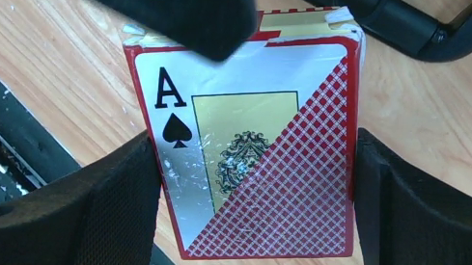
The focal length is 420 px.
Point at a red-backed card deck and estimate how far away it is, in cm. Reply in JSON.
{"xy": [251, 117], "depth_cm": 12.2}
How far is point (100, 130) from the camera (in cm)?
26.1
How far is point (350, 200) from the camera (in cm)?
13.6
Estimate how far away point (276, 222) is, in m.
0.142
